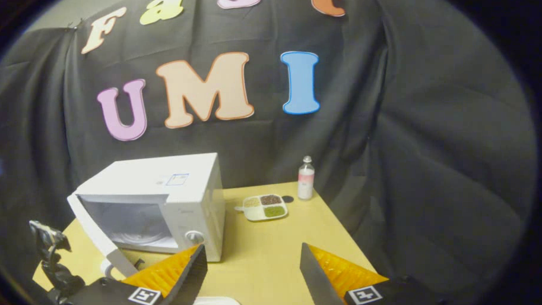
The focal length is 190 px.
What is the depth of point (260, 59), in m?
0.641
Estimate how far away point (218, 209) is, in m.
0.535
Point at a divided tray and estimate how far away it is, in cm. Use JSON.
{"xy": [264, 207], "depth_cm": 70.1}
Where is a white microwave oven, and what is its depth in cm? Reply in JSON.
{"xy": [171, 200], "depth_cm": 37.0}
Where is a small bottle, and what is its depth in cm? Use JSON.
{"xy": [306, 178], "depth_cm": 69.4}
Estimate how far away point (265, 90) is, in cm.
69.9
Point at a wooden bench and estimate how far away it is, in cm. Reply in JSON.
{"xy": [266, 259], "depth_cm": 47.6}
